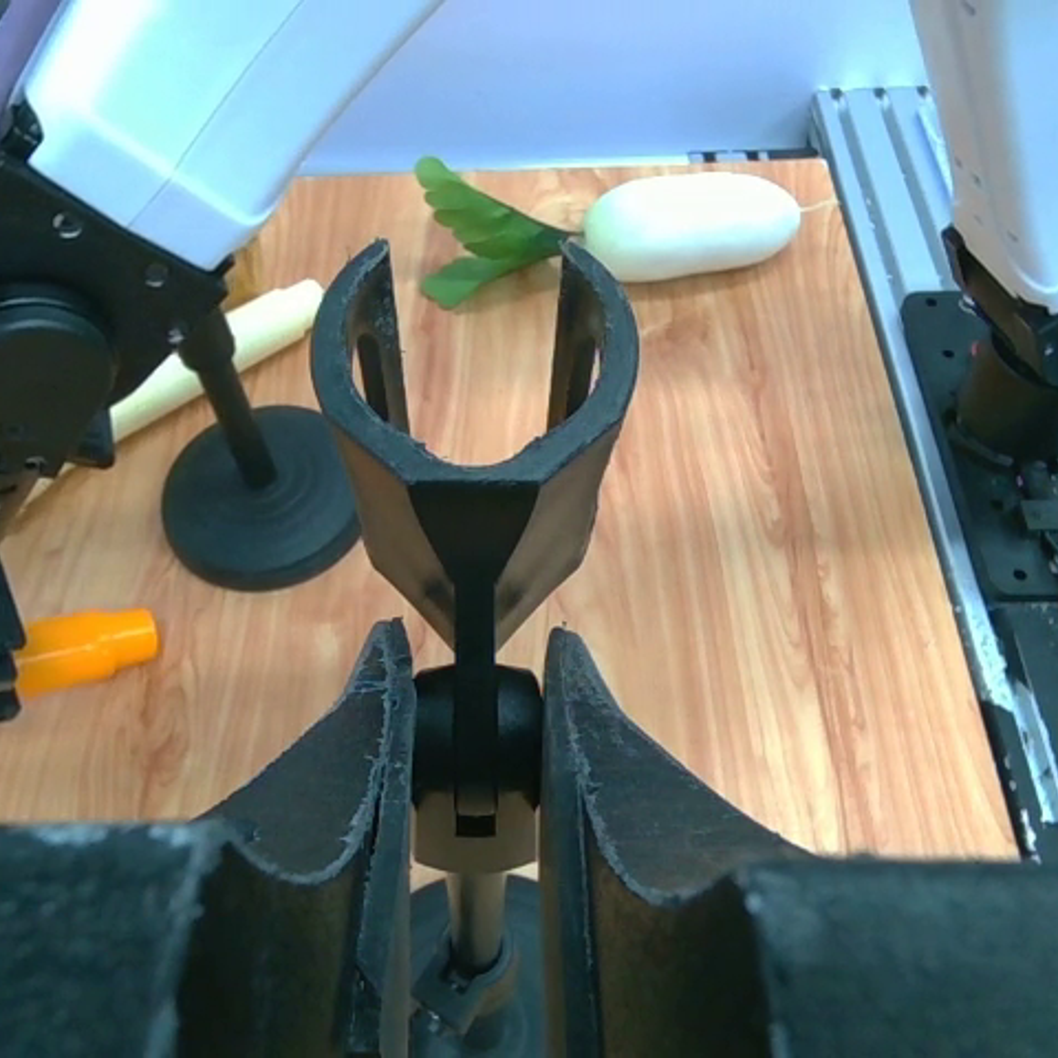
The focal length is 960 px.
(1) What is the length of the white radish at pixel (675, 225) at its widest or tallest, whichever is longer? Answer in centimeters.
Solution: 12.9cm
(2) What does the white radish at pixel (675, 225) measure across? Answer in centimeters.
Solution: 5.7cm
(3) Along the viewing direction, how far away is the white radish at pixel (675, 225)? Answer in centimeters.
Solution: 54.1cm
